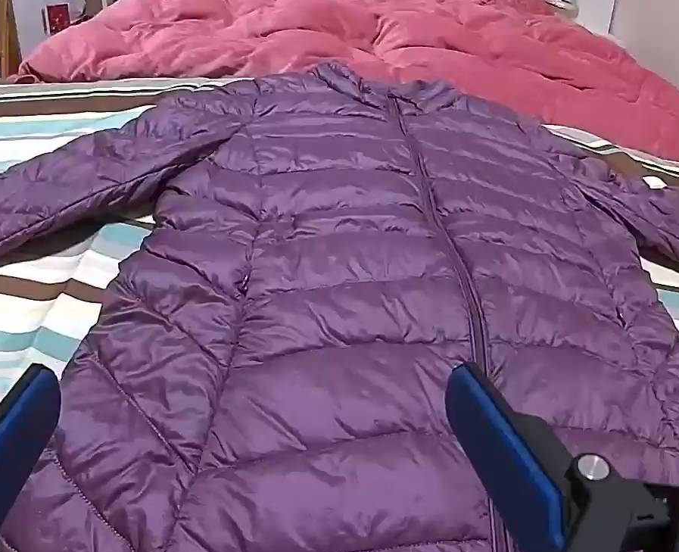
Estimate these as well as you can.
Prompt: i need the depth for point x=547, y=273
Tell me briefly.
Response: About 31 cm from the camera.

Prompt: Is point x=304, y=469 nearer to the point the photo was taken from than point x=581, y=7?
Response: Yes.

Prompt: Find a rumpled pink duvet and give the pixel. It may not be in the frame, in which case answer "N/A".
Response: x=403, y=35

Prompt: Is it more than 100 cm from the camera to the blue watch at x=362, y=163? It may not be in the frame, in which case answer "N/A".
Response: N/A

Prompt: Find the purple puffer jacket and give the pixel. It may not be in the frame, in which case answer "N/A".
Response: x=350, y=308

